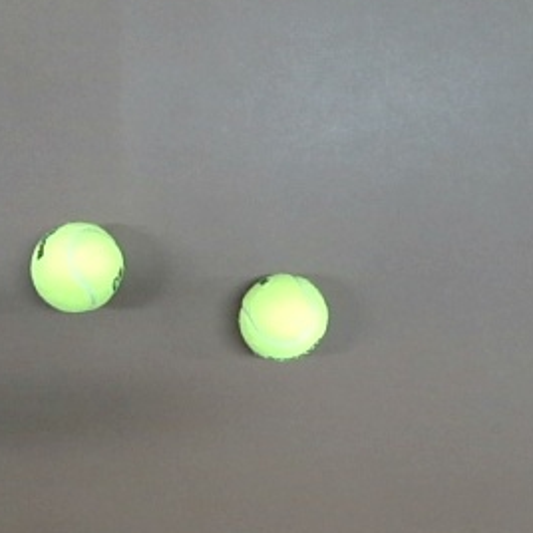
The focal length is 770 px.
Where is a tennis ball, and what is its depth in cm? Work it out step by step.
Position in the image: (74, 267)
Edge pixels: (30, 267), (122, 267)
Span in pixels = 122 - 30 = 92 px
Real span ~ 6.5 cm
Depth = focal length * real span / span in pixels = 770 * 6.5 / 92 = 54.4 cm
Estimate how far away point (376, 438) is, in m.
0.64
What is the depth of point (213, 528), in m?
0.65
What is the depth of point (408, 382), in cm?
63.6
